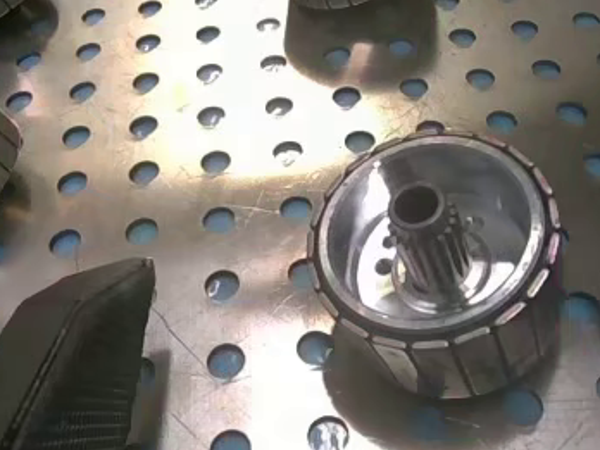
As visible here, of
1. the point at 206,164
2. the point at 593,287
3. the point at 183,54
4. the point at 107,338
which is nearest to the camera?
the point at 107,338

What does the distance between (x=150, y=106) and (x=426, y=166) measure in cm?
7.6

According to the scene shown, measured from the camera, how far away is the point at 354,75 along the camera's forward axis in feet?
0.49

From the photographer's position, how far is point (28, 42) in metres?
0.17

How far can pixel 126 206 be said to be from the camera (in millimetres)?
134

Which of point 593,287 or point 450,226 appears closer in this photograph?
point 450,226

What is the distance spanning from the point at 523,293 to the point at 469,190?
1.8 centimetres

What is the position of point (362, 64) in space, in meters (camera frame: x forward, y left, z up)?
(0.151, -0.014, 0.036)

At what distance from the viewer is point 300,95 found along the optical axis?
14.7 centimetres

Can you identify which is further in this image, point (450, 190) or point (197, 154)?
point (197, 154)

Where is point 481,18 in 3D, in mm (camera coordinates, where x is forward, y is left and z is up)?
(156, -42, 48)

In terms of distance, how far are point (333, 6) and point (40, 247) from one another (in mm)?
88

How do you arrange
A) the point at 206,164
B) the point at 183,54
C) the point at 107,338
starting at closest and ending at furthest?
1. the point at 107,338
2. the point at 206,164
3. the point at 183,54

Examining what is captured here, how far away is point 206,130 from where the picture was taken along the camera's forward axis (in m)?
0.14

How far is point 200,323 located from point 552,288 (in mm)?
57

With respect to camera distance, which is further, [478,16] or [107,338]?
[478,16]

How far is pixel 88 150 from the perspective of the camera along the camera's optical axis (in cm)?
14.5

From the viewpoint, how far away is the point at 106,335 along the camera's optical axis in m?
0.09

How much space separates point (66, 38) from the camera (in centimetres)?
17.1

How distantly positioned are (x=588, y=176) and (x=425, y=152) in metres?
0.04

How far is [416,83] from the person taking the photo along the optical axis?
0.14m

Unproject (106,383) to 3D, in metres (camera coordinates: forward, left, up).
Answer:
(0.085, 0.024, -0.020)
